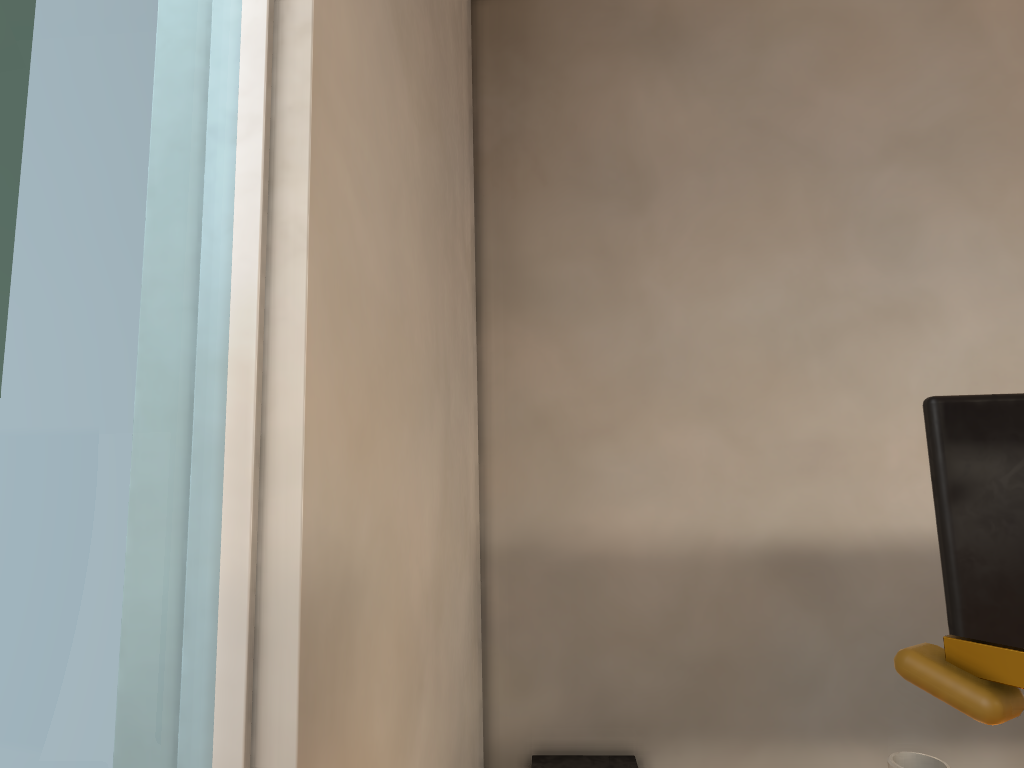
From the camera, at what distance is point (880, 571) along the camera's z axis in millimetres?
1559

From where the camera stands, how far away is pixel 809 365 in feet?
5.38

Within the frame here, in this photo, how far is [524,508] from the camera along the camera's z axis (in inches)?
64.31

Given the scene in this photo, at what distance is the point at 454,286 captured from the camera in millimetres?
1327

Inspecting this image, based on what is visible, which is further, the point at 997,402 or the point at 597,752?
the point at 597,752

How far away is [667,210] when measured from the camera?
1720 millimetres

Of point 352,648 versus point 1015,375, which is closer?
point 352,648

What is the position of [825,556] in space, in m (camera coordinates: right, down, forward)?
(0.780, 0.429, 1.571)

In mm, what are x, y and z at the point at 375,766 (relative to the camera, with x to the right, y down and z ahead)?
(-141, 394, 651)

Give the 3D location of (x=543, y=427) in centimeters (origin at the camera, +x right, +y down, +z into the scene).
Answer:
(8.3, 11.4, 165.9)

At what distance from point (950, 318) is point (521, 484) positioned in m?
1.19

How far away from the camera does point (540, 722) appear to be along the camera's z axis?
1559 mm

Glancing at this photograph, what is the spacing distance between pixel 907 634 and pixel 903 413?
540 millimetres

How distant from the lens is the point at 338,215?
59.1 centimetres

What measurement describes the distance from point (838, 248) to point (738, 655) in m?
1.08

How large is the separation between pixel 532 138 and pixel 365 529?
4.665 feet

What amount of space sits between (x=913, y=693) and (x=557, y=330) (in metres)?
1.23

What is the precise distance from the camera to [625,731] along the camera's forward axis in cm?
154.4

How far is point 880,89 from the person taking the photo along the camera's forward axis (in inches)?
68.11

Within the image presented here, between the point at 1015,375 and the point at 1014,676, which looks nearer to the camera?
the point at 1014,676

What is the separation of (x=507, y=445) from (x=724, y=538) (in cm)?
59.7

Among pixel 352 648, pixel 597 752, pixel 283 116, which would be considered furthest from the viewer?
pixel 597 752

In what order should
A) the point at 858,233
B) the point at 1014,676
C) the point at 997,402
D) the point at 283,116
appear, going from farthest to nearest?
1. the point at 858,233
2. the point at 997,402
3. the point at 1014,676
4. the point at 283,116
